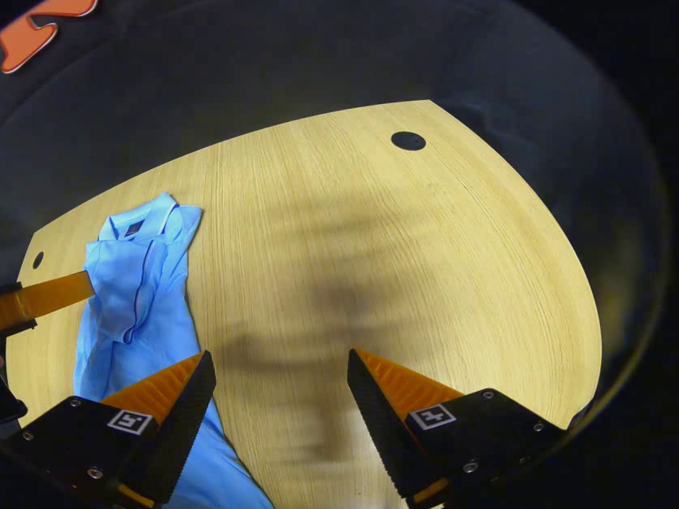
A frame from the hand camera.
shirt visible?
yes

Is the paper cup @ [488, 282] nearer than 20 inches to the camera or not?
I can't find the paper cup in this picture.

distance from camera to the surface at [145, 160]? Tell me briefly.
I'd estimate 14.2 inches.

